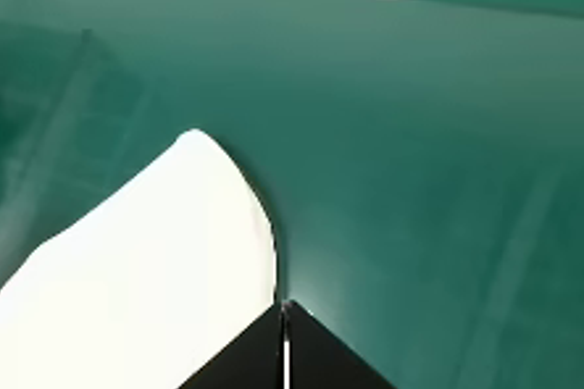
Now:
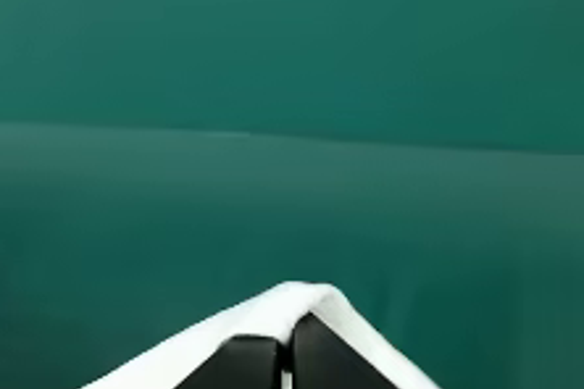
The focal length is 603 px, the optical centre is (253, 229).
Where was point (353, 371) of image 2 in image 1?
on the gripper
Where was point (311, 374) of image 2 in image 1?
on the gripper
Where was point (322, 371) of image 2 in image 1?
on the gripper
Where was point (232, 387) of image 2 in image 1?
on the gripper
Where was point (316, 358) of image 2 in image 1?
on the gripper
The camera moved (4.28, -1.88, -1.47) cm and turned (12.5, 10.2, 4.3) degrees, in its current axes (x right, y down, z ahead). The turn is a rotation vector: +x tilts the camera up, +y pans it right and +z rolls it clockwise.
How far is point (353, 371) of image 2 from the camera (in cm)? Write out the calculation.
Same point in image 1: it moves with the camera, so can't triangulate
Depth by eye: about 12.1 cm
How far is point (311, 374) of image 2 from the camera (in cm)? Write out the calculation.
Same point in image 1: it moves with the camera, so can't triangulate
Depth by eye: about 12.3 cm
